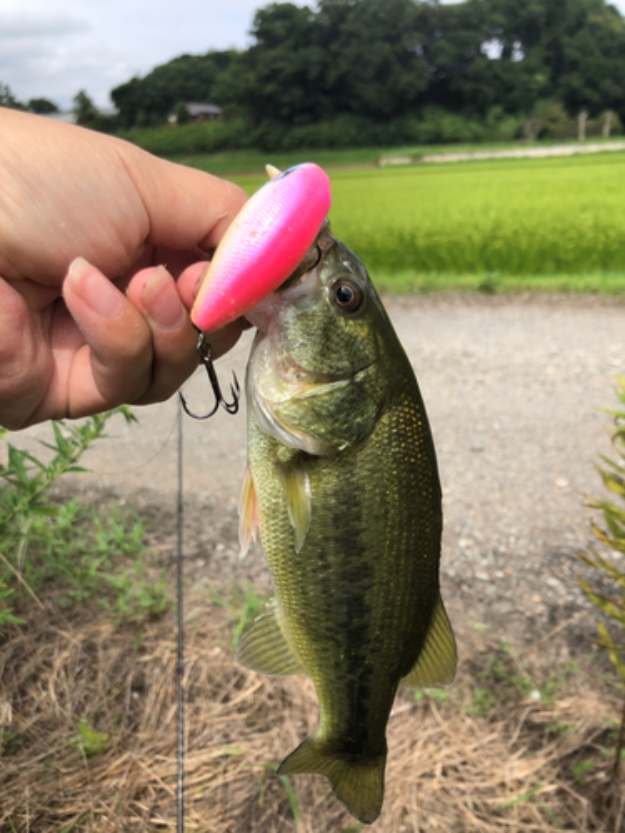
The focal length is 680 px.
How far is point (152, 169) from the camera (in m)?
0.278
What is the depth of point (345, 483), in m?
0.246
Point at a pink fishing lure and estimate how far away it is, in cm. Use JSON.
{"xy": [262, 245], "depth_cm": 19.5}
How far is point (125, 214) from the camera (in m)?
0.273
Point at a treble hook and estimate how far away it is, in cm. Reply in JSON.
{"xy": [214, 384], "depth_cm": 23.7}
